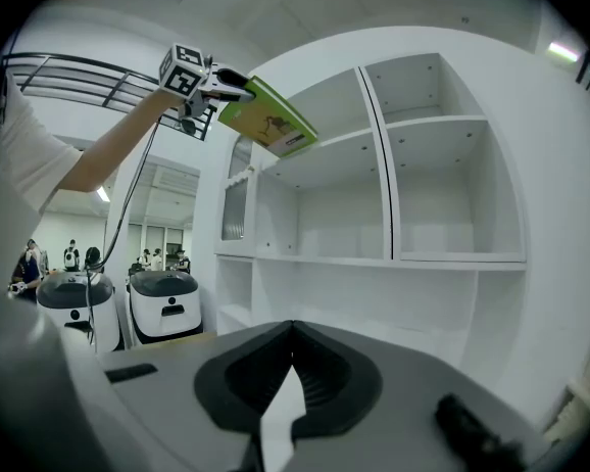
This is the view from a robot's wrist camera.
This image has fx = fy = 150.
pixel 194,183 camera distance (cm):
241.7
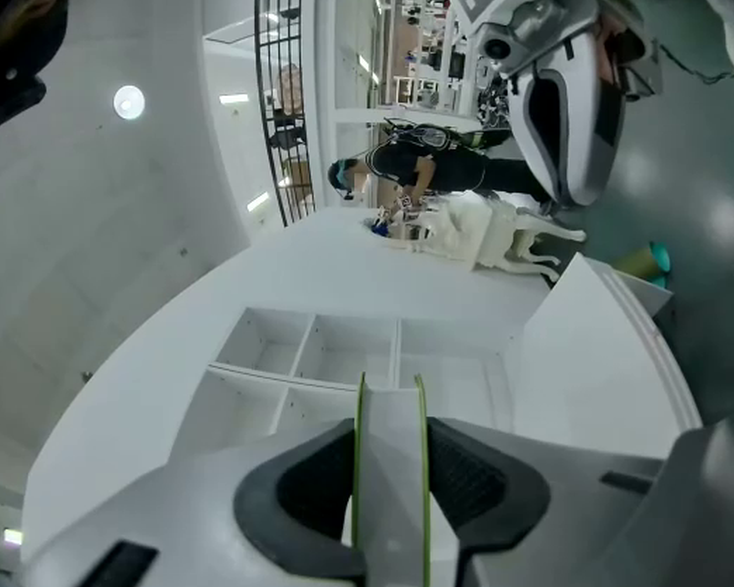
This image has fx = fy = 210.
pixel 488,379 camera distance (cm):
80.2
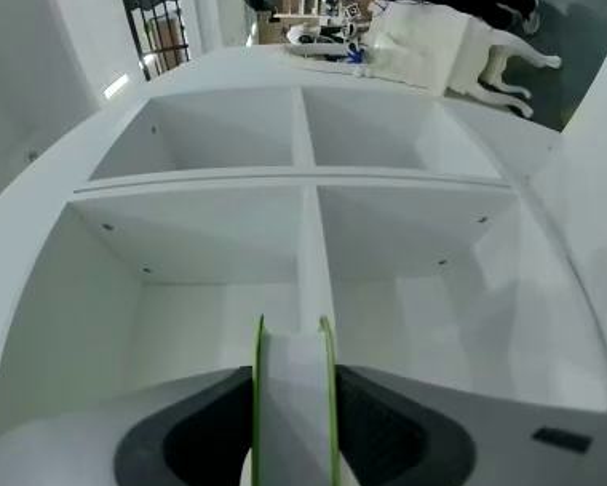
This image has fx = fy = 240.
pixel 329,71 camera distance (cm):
121.6
